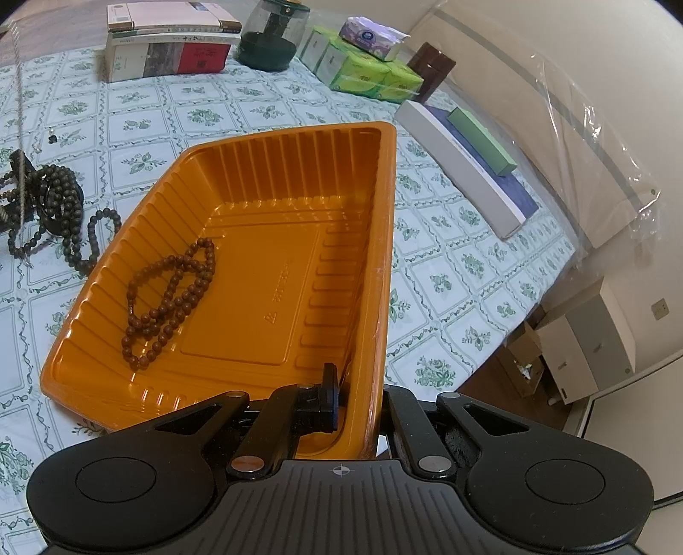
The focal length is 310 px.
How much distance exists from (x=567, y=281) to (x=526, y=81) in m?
0.985

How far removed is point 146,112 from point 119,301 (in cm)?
30.1

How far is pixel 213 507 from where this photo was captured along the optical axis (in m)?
0.044

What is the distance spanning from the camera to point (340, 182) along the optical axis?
0.273 metres

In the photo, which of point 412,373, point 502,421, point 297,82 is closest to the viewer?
point 502,421

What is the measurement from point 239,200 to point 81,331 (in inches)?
7.76

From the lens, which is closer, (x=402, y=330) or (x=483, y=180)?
(x=402, y=330)

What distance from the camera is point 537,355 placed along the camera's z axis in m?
1.106

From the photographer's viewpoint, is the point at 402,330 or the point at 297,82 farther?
the point at 297,82

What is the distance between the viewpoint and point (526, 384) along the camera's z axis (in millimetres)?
1111

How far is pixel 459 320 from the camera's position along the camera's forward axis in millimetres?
384

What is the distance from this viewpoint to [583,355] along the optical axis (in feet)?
3.394

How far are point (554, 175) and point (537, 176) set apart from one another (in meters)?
0.092

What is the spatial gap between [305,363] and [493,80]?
1.679m

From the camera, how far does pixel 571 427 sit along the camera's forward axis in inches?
44.55

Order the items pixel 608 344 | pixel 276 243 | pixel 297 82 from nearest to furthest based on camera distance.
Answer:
1. pixel 276 243
2. pixel 297 82
3. pixel 608 344

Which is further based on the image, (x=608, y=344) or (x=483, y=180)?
(x=608, y=344)

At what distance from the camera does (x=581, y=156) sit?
101.2 cm

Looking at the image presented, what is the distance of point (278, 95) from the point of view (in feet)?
1.503

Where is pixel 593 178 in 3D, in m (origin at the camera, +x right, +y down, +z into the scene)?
(1.106, -0.516, 1.001)

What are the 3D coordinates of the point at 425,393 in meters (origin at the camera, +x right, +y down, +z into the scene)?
(0.085, 0.097, 0.302)

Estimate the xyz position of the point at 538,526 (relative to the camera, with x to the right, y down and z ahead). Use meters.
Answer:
(0.032, 0.037, 0.034)

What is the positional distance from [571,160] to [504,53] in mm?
646
